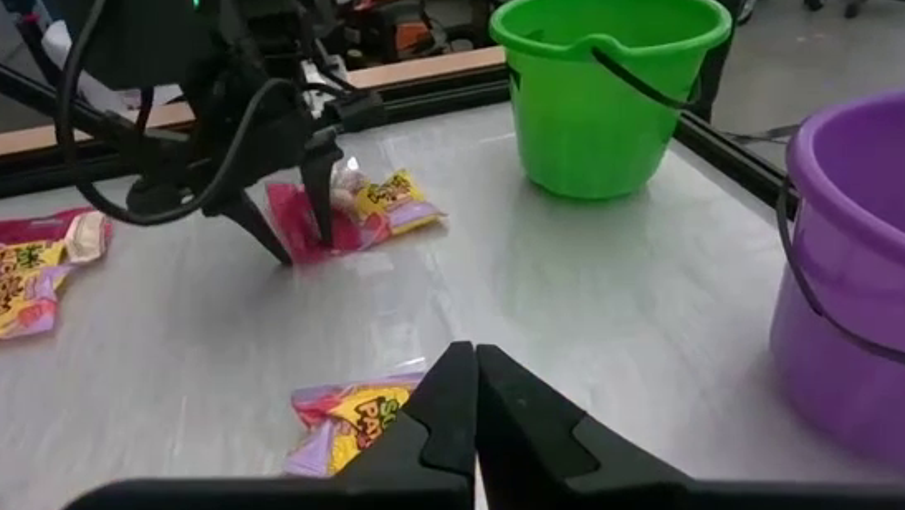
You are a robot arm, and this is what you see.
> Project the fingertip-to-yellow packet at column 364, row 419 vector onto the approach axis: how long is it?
13.8 cm.
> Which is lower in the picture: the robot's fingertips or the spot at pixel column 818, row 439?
The spot at pixel column 818, row 439.
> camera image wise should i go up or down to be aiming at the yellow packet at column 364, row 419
Down.
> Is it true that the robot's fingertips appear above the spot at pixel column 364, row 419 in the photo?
Yes.
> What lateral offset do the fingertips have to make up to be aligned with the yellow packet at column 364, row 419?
4.2 cm to the left.
